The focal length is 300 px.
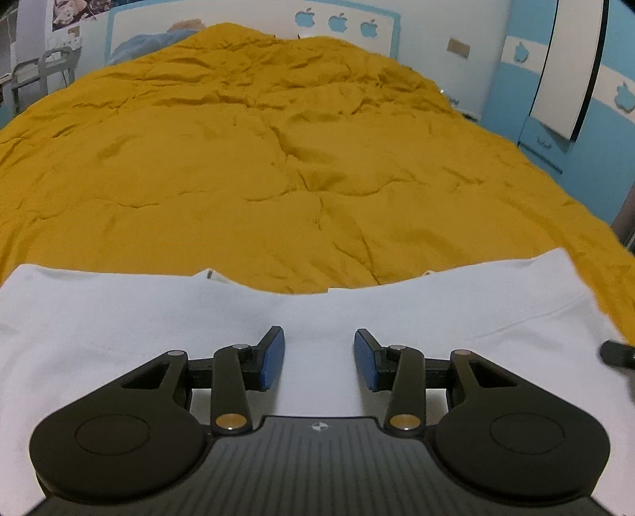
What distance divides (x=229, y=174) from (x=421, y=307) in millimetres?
233

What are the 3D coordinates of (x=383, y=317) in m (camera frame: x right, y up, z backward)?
(0.036, -0.029, -0.161)

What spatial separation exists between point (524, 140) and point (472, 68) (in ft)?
2.010

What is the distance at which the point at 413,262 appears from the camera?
8.59 inches

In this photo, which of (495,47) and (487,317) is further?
(495,47)

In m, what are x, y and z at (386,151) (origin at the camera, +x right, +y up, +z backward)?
(0.097, 0.164, -0.394)

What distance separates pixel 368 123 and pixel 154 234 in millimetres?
449

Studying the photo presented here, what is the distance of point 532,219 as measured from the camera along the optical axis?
1.008 ft

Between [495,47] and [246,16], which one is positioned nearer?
[246,16]

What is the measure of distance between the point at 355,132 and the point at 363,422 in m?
0.464

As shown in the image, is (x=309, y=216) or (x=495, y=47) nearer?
(x=309, y=216)

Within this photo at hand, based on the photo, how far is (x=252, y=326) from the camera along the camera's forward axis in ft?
0.480

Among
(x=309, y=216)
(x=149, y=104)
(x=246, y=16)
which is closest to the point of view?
(x=309, y=216)

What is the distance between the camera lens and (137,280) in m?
0.158

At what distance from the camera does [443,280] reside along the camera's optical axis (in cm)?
18.7

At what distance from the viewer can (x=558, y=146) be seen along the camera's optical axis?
1.144m

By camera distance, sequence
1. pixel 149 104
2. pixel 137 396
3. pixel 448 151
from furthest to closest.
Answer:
pixel 149 104, pixel 448 151, pixel 137 396

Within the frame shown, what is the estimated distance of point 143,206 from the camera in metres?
0.233

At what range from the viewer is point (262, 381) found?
0.094 metres

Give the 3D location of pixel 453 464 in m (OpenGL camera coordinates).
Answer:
(0.027, -0.040, -0.045)

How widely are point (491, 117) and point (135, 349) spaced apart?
225.5cm

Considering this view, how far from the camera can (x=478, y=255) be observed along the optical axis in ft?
0.769

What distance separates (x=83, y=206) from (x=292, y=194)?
0.214m
